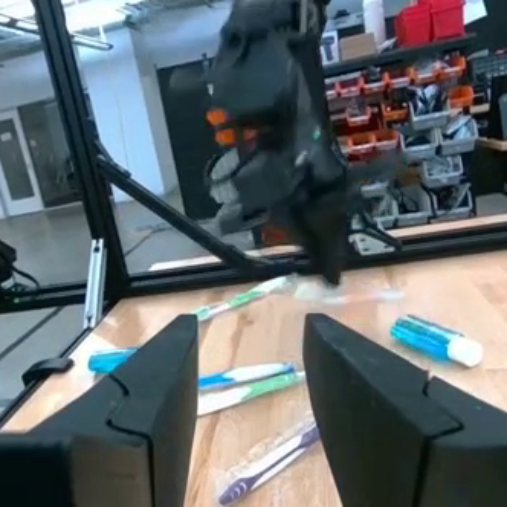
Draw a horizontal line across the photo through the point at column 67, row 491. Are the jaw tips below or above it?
Above.
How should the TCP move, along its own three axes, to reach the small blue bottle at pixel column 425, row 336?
20.5 centimeters right, 19.2 centimeters down, 32.2 centimeters forward.
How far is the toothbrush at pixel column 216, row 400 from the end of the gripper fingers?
37.5 centimeters.
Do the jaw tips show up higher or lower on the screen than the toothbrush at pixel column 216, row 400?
Higher.
